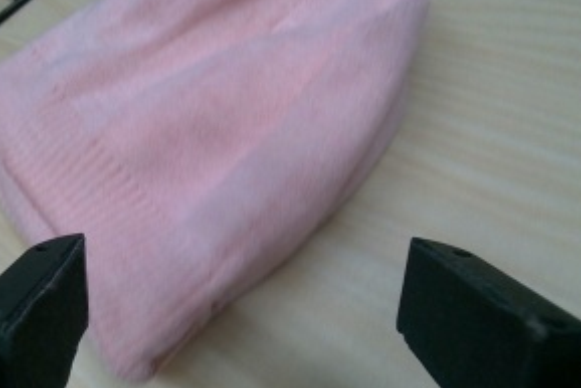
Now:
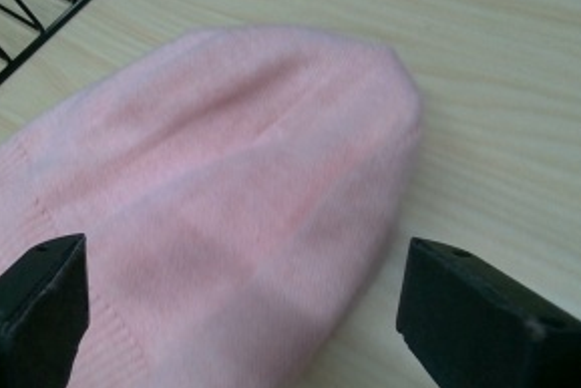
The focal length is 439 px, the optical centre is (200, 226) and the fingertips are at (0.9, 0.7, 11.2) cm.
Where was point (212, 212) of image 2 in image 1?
[232, 85]
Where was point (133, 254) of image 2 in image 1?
[155, 125]
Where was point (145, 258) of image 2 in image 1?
[168, 126]
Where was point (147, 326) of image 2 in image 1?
[169, 196]
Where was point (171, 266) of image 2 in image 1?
[194, 134]
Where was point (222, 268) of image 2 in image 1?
[242, 135]
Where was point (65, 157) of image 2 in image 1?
[83, 51]
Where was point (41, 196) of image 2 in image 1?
[60, 83]
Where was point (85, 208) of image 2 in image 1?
[103, 95]
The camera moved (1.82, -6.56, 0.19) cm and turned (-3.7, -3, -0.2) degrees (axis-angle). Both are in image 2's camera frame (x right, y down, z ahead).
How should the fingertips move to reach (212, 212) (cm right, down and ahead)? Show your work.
In image 1: (232, 85)
Lens distortion: small
Without the rotation = (232, 85) rotated by (3.7, 3, 0.2) degrees = (257, 52)
Parallax in y = 52 − 212 = -160 px
Pixels from centre = 52 − 226 = -174 px
Depth = (focal length × move down − pixels from centre × move ahead) ÷ parallax = (439 × (-6.56) − (-174) × 0.19) ÷ (-160) = (-2879.84 − (-33.06)) ÷ (-160) = -2846.78 ÷ (-160) = 17.8 cm
Right of the camera = (x − centre x) × depth ÷ focal length = (212 − 200) × 17.8 ÷ 439 = 0.5 cm
Down from the camera = (y − centre y) × depth ÷ focal length = (212 − 226) × 17.8 ÷ 439 = -0.6 cm
Offset = (right, down, depth) − fingertips = (0.5, -0.6, 17.8) − (0.9, 0.7, 11.2) = (-0.4, -1.3, 6.6) cm
Between the fingers? no
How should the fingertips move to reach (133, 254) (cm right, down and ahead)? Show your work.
In image 1: (155, 125)
Lens distortion: small
Without the rotation = (155, 125) rotated by (3.7, 3, 0.2) degrees = (178, 95)
Parallax in y = 95 − 254 = -159 px
Pixels from centre = 95 − 226 = -131 px
Depth = (focal length × move down − pixels from centre × move ahead) ÷ parallax = (439 × (-6.56) − (-131) × 0.19) ÷ (-159) = (-2879.84 − (-24.89)) ÷ (-159) = -2854.95 ÷ (-159) = 18.0 cm
Right of the camera = (x − centre x) × depth ÷ focal length = (133 − 200) × 18.0 ÷ 439 = -2.7 cm
Down from the camera = (y − centre y) × depth ÷ focal length = (254 − 226) × 18.0 ÷ 439 = 1.1 cm
Offset = (right, down, depth) − fingertips = (-2.7, 1.1, 18.0) − (0.9, 0.7, 11.2) = (-3.6, 0.4, 6.8) cm
Between the fingers? no
